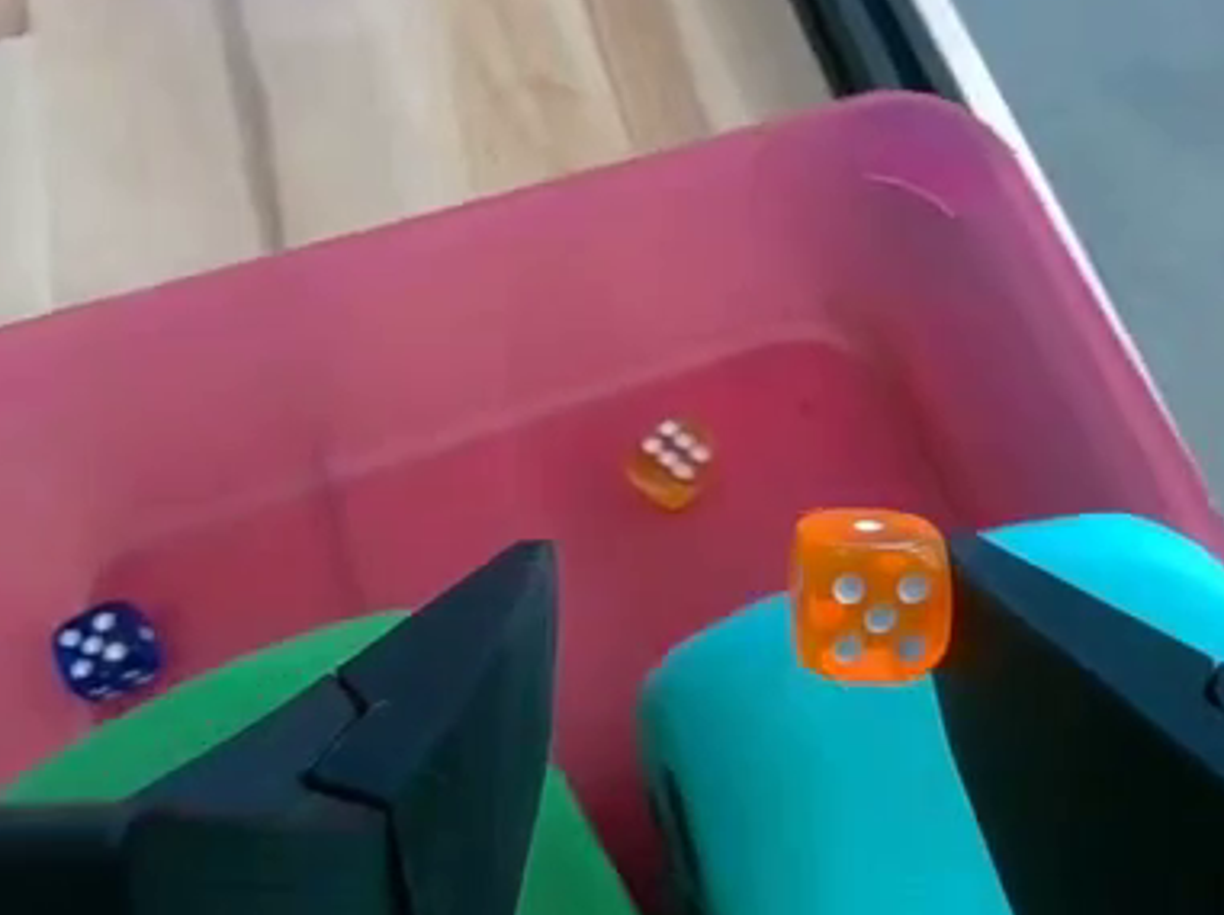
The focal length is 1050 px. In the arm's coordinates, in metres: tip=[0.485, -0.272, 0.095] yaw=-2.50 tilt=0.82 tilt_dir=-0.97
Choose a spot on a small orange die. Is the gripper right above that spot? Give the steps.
Small orange die: at (872, 595)
Where the gripper would land: (762, 601)
Gap right in the picture ≈ 0.008 m
Gap up in the picture ≈ -0.002 m
Picture right, in the arm's axes = (cos(yaw), sin(yaw)) = (cos(-2.50), sin(-2.50)) = (-0.801, -0.598)
Picture up, in the arm's axes = (-sin(yaw), cos(yaw)) = (0.598, -0.801)
Move = gap right * picture right + gap up * picture up = 0.008 * (-0.801, -0.598) + (-0.002) * (0.598, -0.801) = (-0.008, -0.003) m
New position = tip + move = (0.485, -0.272) + (-0.008, -0.003) = (0.477, -0.275) m
Length of the move = sqrt((-0.008)^2 + (-0.003)^2) = 0.009 m
Lined up (within 0.02 m)? 0.009 < 0.02, so yes
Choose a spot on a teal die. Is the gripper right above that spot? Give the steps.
Teal die: at (830, 807)
Where the gripper would land: (762, 601)
Gap right in the picture ≈ 0.008 m
Gap up in the picture ≈ -0.019 m
Picture right, in the arm's axes = (cos(yaw), sin(yaw)) = (cos(-2.50), sin(-2.50)) = (-0.801, -0.598)
Picture up, in the arm's axes = (-sin(yaw), cos(yaw)) = (0.598, -0.801)
Move = gap right * picture right + gap up * picture up = 0.008 * (-0.801, -0.598) + (-0.019) * (0.598, -0.801) = (-0.018, 0.010) m
New position = tip + move = (0.485, -0.272) + (-0.018, 0.010) = (0.467, -0.262) m
Length of the move = sqrt((-0.018)^2 + 0.010^2) = 0.021 m
Lined up (within 0.02 m)? 0.021 >= 0.02, so no
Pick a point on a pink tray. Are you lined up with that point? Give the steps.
Pink tray: at (444, 229)
Where the gripper would land: (762, 601)
Gap right in the picture ≈ -0.043 m
Gap up in the picture ≈ 0.066 m
Picture right, in the arm's axes = (cos(yaw), sin(yaw)) = (cos(-2.50), sin(-2.50)) = (-0.801, -0.598)
Picture up, in the arm's axes = (-sin(yaw), cos(yaw)) = (0.598, -0.801)
Move = gap right * picture right + gap up * picture up = -0.043 * (-0.801, -0.598) + 0.066 * (0.598, -0.801) = (0.074, -0.027) m
New position = tip + move = (0.485, -0.272) + (0.074, -0.027) = (0.559, -0.299) m
Length of the move = sqrt(0.074^2 + (-0.027)^2) = 0.079 m
Lined up (within 0.02 m)? 0.079 >= 0.02, so no
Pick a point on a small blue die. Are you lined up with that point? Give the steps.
Small blue die: at (107, 646)
Where the gripper would land: (762, 601)
Gap right in the picture ≈ -0.106 m
Gap up in the picture ≈ 0.014 m, after correcting for the viewing angle (in raw pixels, the point is below the landing spot)
Picture right, in the arm's axes = (cos(yaw), sin(yaw)) = (cos(-2.50), sin(-2.50)) = (-0.801, -0.598)
Picture up, in the arm's axes = (-sin(yaw), cos(yaw)) = (0.598, -0.801)
Move = gap right * picture right + gap up * picture up = -0.106 * (-0.801, -0.598) + 0.014 * (0.598, -0.801) = (0.093, 0.052) m
New position = tip + move = (0.485, -0.272) + (0.093, 0.052) = (0.578, -0.220) m
Length of the move = sqrt(0.093^2 + 0.052^2) = 0.107 m
Lined up (within 0.02 m)? 0.107 >= 0.02, so no
